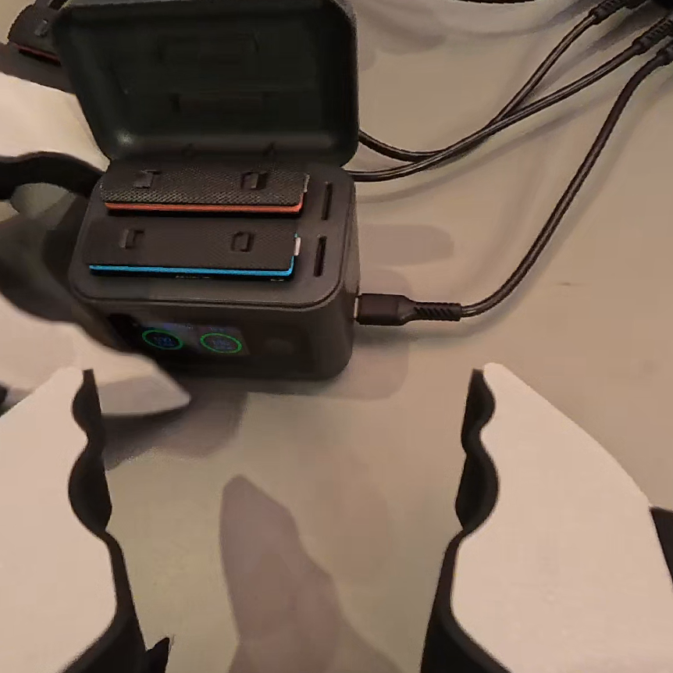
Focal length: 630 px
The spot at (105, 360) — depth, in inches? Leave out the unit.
6.9

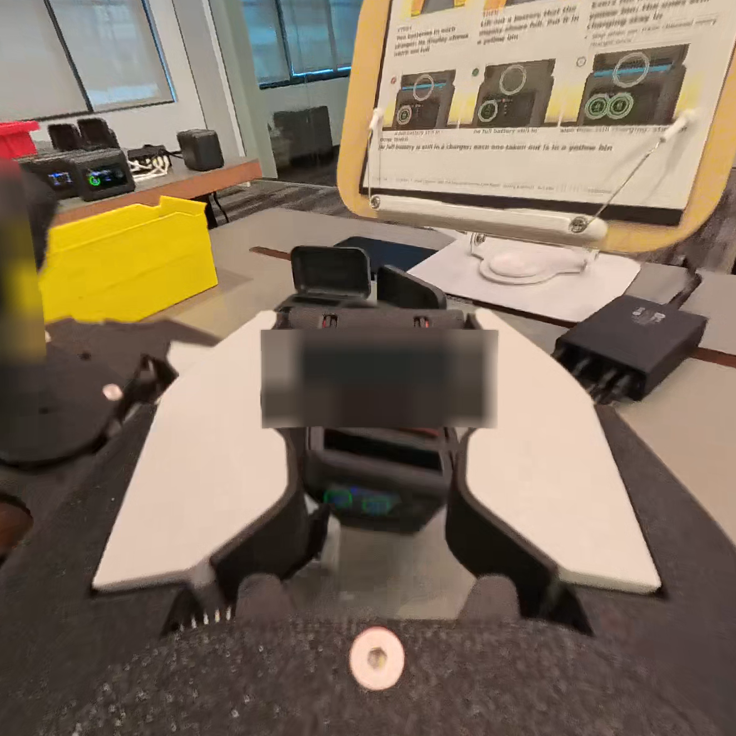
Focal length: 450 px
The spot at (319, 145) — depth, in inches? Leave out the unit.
180.0

